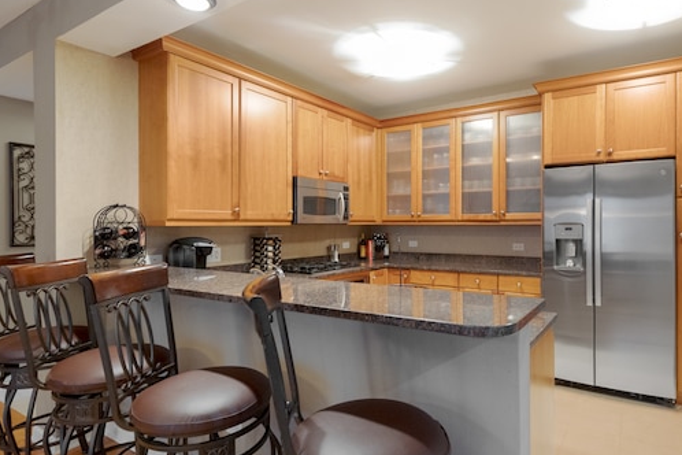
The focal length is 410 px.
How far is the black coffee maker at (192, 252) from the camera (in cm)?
288.3
